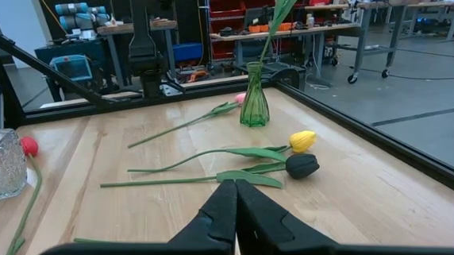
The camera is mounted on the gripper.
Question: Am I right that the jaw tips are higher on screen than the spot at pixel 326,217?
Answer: Yep.

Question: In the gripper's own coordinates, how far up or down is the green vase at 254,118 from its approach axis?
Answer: The gripper should go 8.5 cm down.

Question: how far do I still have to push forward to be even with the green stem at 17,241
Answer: The green stem at 17,241: 15.5 cm.

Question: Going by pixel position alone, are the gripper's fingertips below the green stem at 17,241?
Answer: Nope.

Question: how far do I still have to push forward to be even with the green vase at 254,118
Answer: The green vase at 254,118: 43.3 cm.

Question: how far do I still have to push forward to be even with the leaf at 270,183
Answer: The leaf at 270,183: 22.9 cm.

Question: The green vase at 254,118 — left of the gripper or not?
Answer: nope

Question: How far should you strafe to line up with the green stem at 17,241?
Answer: Roughly 25.0 cm to the left.

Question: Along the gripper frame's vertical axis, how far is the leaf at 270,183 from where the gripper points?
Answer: The gripper should go 12.6 cm down.

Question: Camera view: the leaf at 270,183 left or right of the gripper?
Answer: Right, as far as I can tell.

